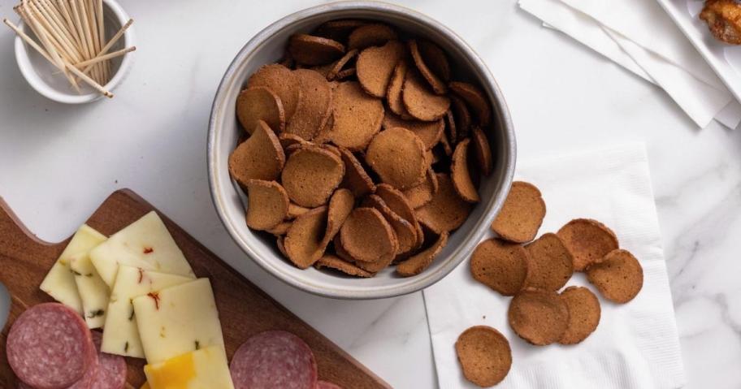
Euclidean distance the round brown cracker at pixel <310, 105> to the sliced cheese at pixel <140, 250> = 6 inches
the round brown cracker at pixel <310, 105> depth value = 23 inches
